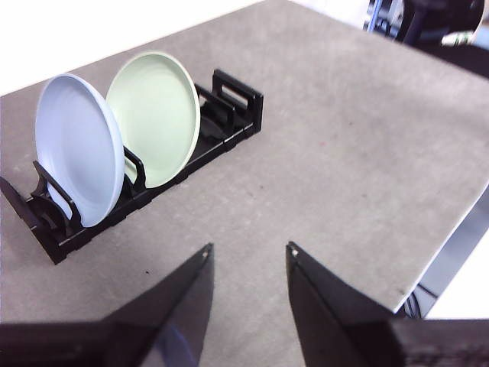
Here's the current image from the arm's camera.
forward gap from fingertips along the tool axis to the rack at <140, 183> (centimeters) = 36.4
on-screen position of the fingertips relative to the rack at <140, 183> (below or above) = below
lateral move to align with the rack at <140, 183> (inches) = left: 6.3
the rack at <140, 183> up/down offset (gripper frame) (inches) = down: 4.2
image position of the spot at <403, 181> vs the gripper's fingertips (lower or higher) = higher
